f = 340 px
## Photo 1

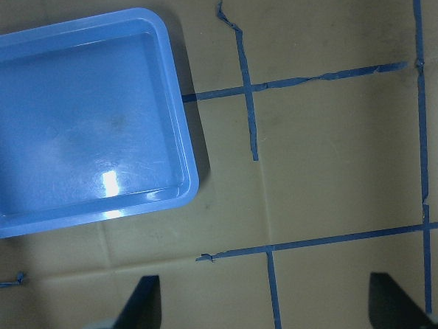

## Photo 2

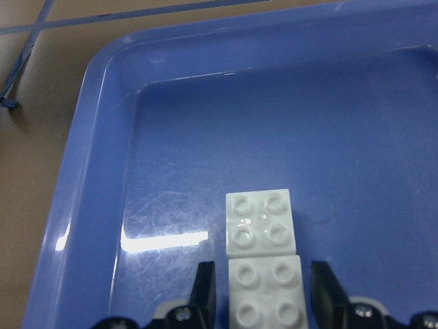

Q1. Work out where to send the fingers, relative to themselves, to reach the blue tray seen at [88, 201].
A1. left: 9.1 cm, then up: 3.2 cm, then forward: 2.5 cm

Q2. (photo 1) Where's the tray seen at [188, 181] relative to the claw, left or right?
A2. left

